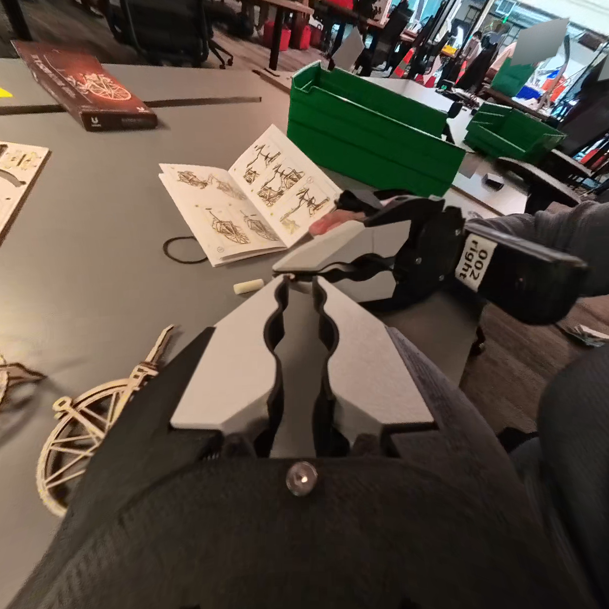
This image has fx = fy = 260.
| distance the fork @ <138, 377> to point <185, 189> | 21.6 centimetres |
| lens-to-open instruction booklet @ <244, 204> distance | 31.3 centimetres |
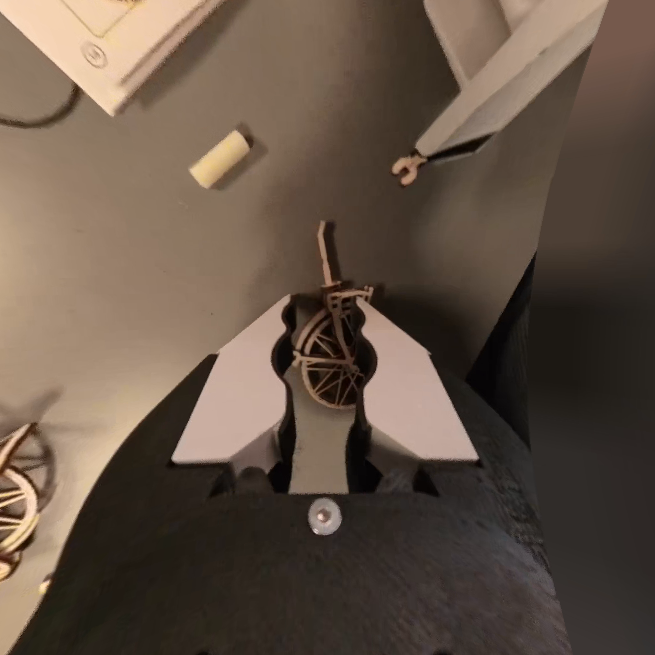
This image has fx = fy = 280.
| distance the white box @ <115, 44> to the pale cylinder @ <221, 160> | 4.7 centimetres |
| lens-to-white box @ <115, 44> distance | 10.0 centimetres |
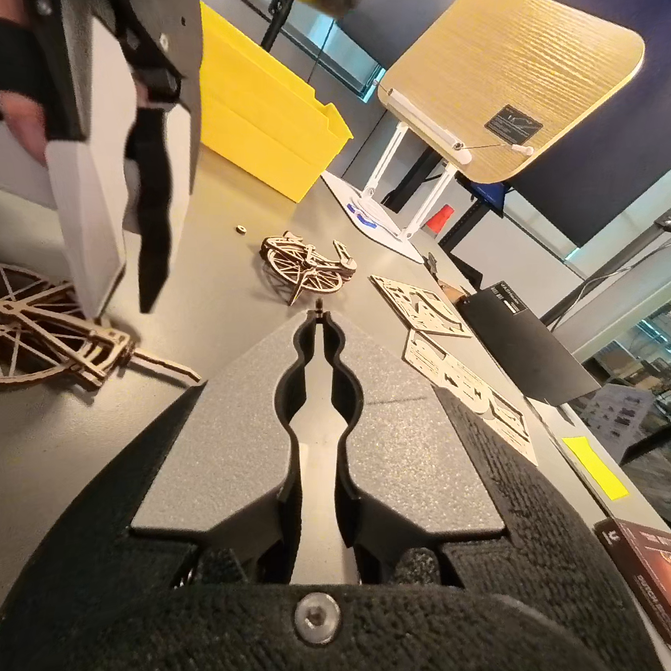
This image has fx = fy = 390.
| distance the black box @ <523, 352> to point <120, 108> | 62.2 centimetres |
| lens-to-yellow note @ <593, 466> distance | 47.7 centimetres |
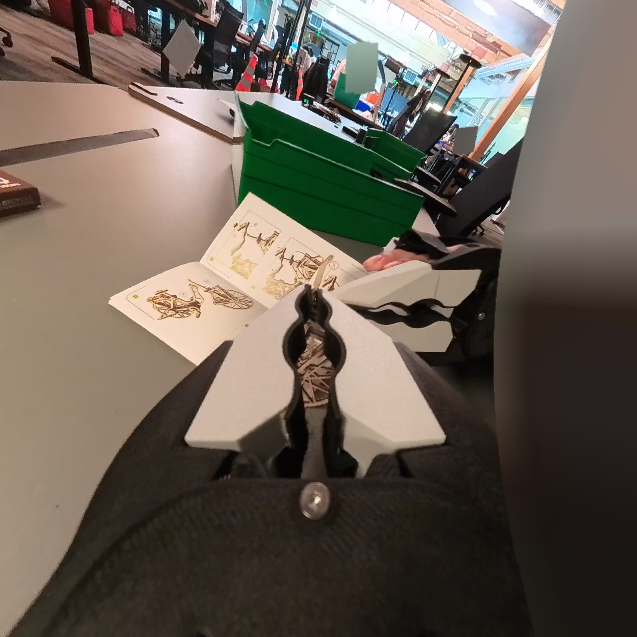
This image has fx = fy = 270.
| distance the booklet @ <193, 293> to the thin pale wooden strip @ <320, 274> | 11.6 centimetres |
| lens-to-thin pale wooden strip @ <320, 274> distance | 26.1 centimetres |
